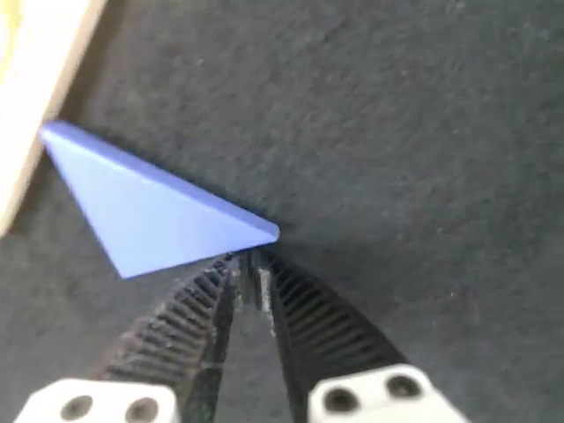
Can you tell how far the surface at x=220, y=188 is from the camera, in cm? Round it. Roughly 11 centimetres.
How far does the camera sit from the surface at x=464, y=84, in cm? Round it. Roughly 10 centimetres.
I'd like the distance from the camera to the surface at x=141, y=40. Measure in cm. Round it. Roughly 10 centimetres.
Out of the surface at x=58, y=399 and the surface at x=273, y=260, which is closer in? The surface at x=58, y=399.
